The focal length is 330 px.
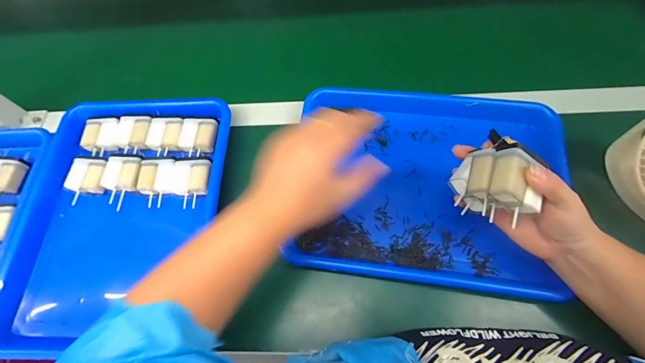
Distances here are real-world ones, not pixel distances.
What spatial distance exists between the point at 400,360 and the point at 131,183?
1.264 ft

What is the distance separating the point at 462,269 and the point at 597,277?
120mm

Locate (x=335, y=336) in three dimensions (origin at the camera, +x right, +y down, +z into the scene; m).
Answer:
(0.023, 0.266, 0.569)

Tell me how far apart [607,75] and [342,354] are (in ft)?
2.567

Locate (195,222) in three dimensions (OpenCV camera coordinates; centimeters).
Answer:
(-16.0, 5.1, 41.6)

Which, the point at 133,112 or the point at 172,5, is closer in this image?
the point at 133,112

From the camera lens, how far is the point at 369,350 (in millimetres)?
281

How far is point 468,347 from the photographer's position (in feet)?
0.954

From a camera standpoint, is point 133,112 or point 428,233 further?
point 133,112

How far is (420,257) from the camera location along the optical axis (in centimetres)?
39.0

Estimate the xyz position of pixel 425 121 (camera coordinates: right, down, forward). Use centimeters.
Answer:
(14.3, -8.4, 46.0)

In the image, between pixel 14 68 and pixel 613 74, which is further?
pixel 14 68

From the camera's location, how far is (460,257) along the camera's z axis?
0.386 metres

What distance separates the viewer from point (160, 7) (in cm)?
117.7

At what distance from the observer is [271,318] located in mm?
561

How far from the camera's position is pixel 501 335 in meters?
0.301

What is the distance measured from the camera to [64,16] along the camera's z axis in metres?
1.044

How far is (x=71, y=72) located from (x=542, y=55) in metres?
1.115

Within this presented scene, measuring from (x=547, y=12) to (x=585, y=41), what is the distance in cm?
9.8

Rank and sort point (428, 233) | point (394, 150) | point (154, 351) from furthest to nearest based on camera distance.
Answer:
point (394, 150) > point (428, 233) > point (154, 351)

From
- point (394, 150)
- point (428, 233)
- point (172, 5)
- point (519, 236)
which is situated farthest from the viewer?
point (172, 5)

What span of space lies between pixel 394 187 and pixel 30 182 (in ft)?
1.614

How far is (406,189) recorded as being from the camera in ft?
1.394
